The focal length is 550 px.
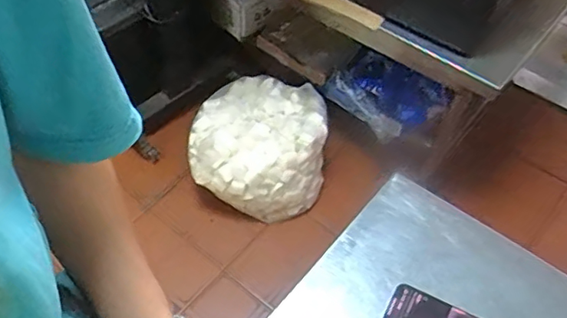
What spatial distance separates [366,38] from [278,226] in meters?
0.59

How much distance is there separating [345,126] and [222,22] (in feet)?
1.84

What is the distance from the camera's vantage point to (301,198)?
1608 millimetres

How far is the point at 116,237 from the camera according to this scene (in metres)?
0.40

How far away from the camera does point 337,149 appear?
67.19 inches

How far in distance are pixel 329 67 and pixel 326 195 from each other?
1.360ft

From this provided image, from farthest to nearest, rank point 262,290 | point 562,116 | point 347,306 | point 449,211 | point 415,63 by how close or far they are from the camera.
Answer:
point 562,116 > point 262,290 > point 415,63 > point 449,211 > point 347,306

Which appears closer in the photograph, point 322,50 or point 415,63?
point 415,63

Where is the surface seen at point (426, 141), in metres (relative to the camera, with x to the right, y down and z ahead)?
(0.416, -0.050, 1.669)

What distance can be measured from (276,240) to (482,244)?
980 millimetres

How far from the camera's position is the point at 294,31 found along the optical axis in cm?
178.4

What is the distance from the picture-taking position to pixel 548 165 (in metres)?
1.88

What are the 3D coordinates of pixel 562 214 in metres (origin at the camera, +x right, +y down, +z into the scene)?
(0.855, 0.174, 1.794)

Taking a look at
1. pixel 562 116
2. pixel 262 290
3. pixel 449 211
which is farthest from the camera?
pixel 562 116

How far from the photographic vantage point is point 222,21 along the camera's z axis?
1857 mm

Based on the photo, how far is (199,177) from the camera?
1495 mm

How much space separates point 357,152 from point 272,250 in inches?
15.92

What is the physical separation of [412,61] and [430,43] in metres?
0.07

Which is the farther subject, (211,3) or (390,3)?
(211,3)

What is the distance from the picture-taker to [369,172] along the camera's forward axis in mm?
1703

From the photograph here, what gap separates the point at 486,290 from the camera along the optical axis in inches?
25.56

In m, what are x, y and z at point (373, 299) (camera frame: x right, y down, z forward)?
(0.101, 0.161, 0.634)

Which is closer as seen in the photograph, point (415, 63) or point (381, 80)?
point (415, 63)
